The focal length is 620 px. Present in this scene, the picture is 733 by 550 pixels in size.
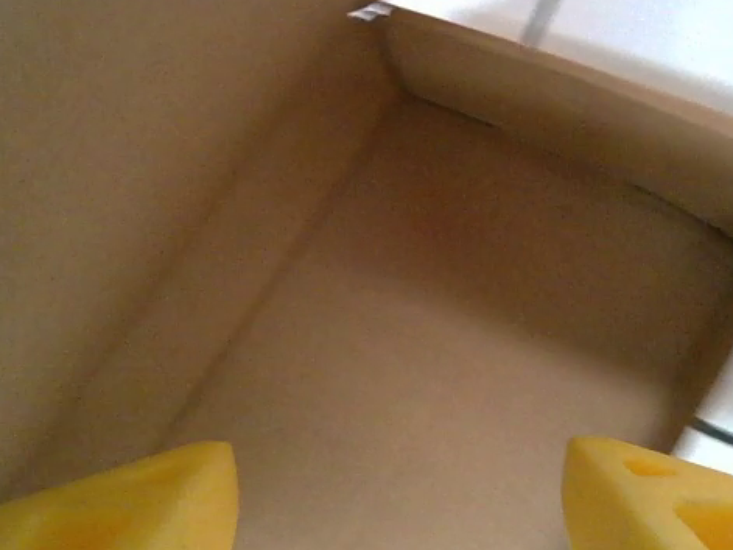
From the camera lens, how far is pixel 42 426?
0.207 metres

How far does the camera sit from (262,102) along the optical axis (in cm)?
21.4

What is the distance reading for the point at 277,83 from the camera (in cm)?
21.6

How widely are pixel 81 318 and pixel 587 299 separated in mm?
172

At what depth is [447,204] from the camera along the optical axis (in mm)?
255

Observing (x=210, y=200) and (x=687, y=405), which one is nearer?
(x=687, y=405)

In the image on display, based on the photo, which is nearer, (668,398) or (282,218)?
(668,398)

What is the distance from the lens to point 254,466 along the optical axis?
0.246 meters

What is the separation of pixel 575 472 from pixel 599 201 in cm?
17.0

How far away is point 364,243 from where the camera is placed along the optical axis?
10.32 inches

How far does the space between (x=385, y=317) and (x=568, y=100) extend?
10.8 cm

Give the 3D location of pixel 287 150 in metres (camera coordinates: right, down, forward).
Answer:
(-0.031, -0.049, 0.242)

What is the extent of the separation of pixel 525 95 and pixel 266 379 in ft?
0.499

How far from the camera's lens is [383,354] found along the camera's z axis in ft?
0.800

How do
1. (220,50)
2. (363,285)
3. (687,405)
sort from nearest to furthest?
1. (220,50)
2. (687,405)
3. (363,285)

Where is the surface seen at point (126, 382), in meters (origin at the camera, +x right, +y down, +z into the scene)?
(-0.088, 0.039, 0.231)

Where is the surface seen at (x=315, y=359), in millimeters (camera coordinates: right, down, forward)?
(-21, 34, 253)

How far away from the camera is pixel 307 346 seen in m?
0.255

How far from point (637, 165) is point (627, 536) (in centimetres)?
17.9

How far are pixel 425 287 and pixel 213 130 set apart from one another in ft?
0.335

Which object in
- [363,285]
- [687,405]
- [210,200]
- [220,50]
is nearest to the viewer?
[220,50]

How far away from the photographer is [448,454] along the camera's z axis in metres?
0.223

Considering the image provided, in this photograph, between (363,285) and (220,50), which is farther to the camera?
(363,285)
